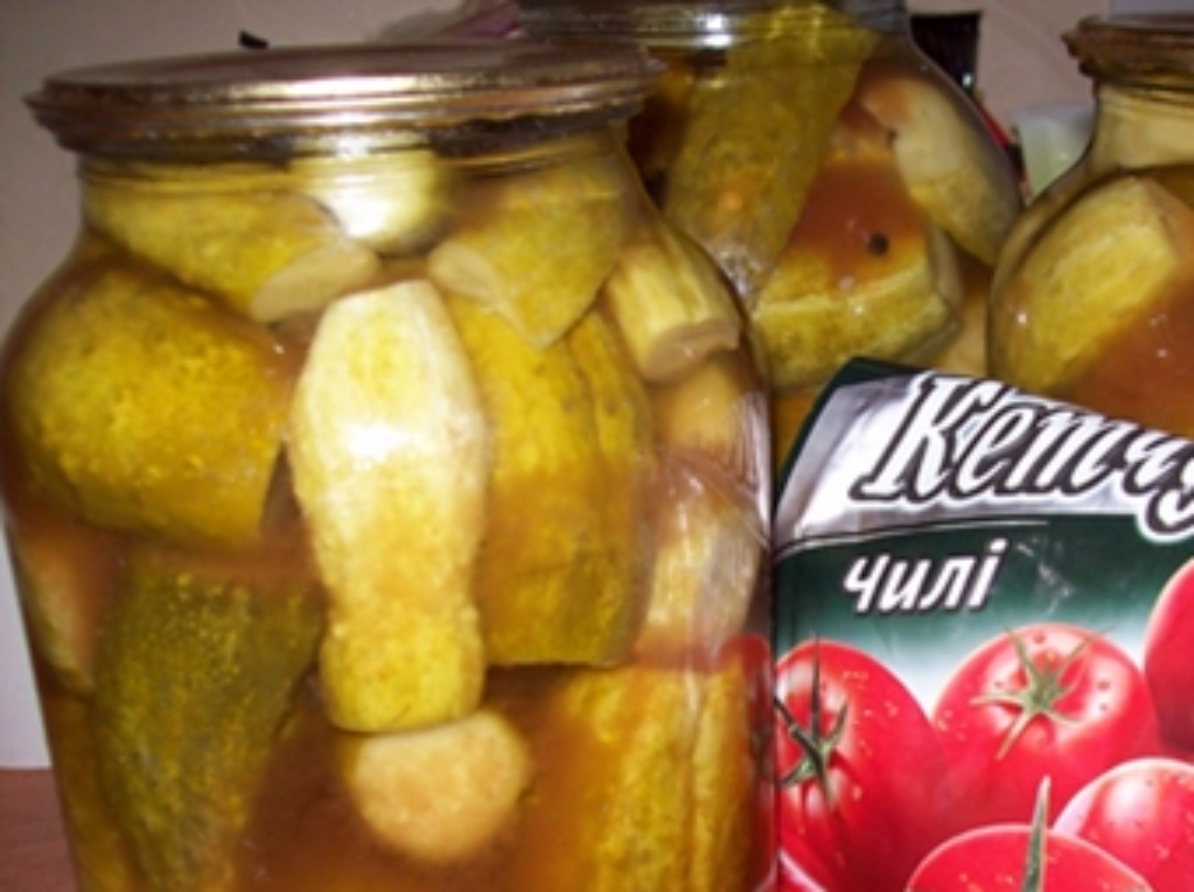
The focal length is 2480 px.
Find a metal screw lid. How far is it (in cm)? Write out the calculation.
Pixel: (337, 92)
Edges: (36, 106), (653, 71)
Size in the image = √((653 - 36)² + (106 - 71)²) = 618 px
Actual size ≈ 8.9 cm
Distance from the camera = focal length × actual size / size in the image = 2480 × 8.9 / 618 = 35.7 cm
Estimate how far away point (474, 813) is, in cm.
37.7
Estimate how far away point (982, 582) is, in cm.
40.4
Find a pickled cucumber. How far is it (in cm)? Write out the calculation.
Pixel: (393, 505)
Edges: (383, 288), (404, 725)
Size in the image = √((404 - 383)² + (725 - 288)²) = 438 px
Actual size ≈ 6.4 cm
Distance from the camera = focal length × actual size / size in the image = 2480 × 6.4 / 438 = 36.2 cm
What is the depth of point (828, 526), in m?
0.429
